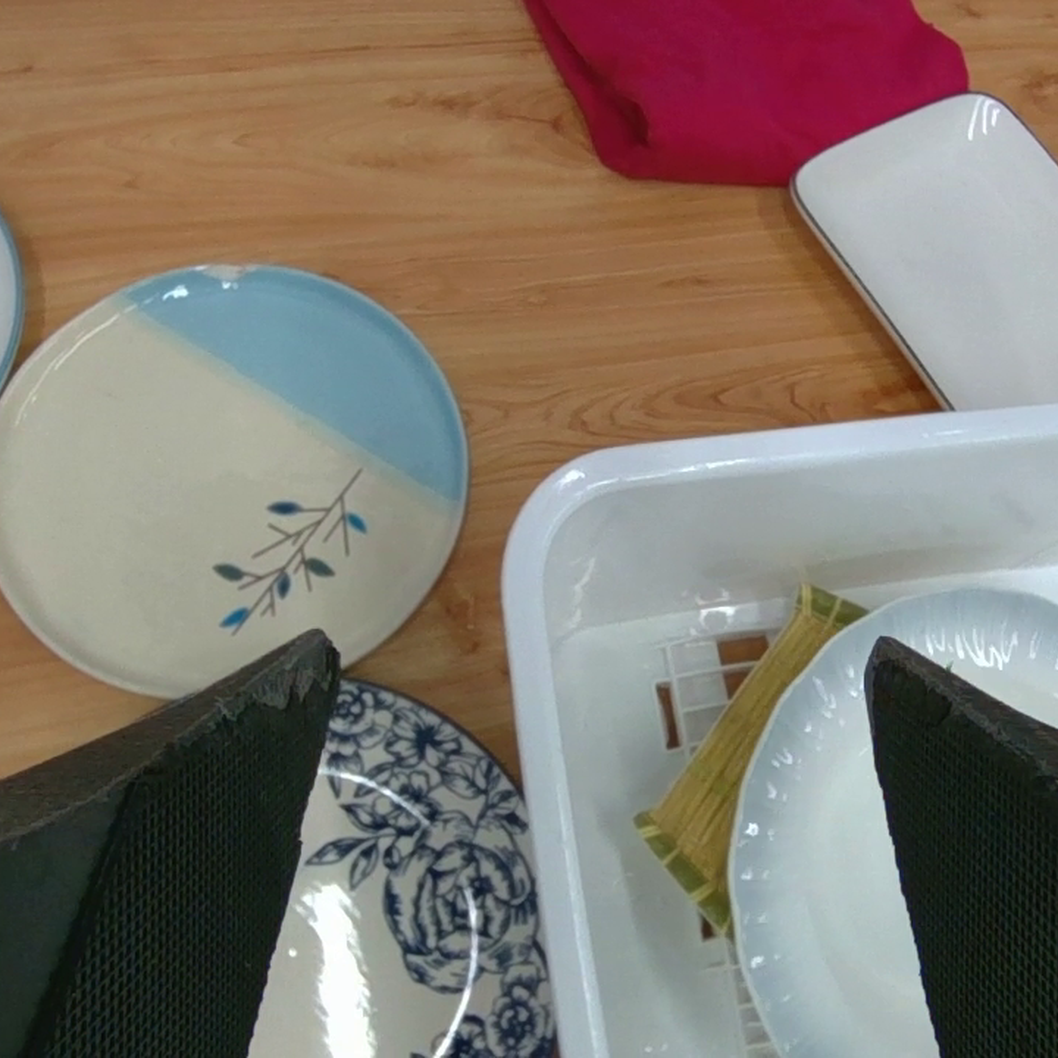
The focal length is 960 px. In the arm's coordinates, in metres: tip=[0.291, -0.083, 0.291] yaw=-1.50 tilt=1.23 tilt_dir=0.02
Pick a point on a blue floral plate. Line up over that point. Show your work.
Blue floral plate: pixel (409, 974)
Going straight down, the gripper lands at: (541, 755)
Offset right in the image ≈ -0.038 m
Offset up in the image ≈ -0.066 m
Image right, in the arm's axes = (cos(yaw), sin(yaw)) = (cos(-1.50), sin(-1.50)) = (0.071, -0.997)
Image up, in the arm's axes = (-sin(yaw), cos(yaw)) = (0.997, 0.071)
Move = offset right · image right + offset up · image up = -0.038 · (0.071, -0.997) + (-0.066) · (0.997, 0.071) = (-0.069, 0.033) m
Target = tip + move = (0.291, -0.083) + (-0.069, 0.033) = (0.222, -0.050) m
Distance to move = √((-0.069)² + 0.033²) = 0.076 m
Lined up already (within 0.02 m)? 0.076 ≥ 0.02, so no
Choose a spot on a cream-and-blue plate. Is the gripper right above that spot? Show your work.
Cream-and-blue plate: pixel (227, 472)
Going straight down, the gripper lands at: (541, 755)
Offset right in the image ≈ -0.135 m
Offset up in the image ≈ 0.141 m
Image right, in the arm's axes = (cos(yaw), sin(yaw)) = (cos(-1.50), sin(-1.50)) = (0.071, -0.997)
Image up, in the arm's axes = (-sin(yaw), cos(yaw)) = (0.997, 0.071)
Move = offset right · image right + offset up · image up = -0.135 · (0.071, -0.997) + 0.141 · (0.997, 0.071) = (0.131, 0.145) m
Target = tip + move = (0.291, -0.083) + (0.131, 0.145) = (0.422, 0.062) m
Distance to move = √(0.131² + 0.145²) = 0.195 m
Lined up (within 0.02 m)? 0.195 ≥ 0.02, so no
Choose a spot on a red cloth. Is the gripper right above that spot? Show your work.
Red cloth: pixel (723, 85)
Going straight down, the gripper lands at: (541, 755)
Offset right in the image ≈ 0.089 m
Offset up in the image ≈ 0.355 m
Image right, in the arm's axes = (cos(yaw), sin(yaw)) = (cos(-1.50), sin(-1.50)) = (0.071, -0.997)
Image up, in the arm's axes = (-sin(yaw), cos(yaw)) = (0.997, 0.071)
Move = offset right · image right + offset up · image up = 0.089 · (0.071, -0.997) + 0.355 · (0.997, 0.071) = (0.360, -0.064) m
Target = tip + move = (0.291, -0.083) + (0.360, -0.064) = (0.651, -0.147) m
Distance to move = √(0.360² + (-0.064)²) = 0.366 m
Lined up (within 0.02 m)? 0.366 ≥ 0.02, so no
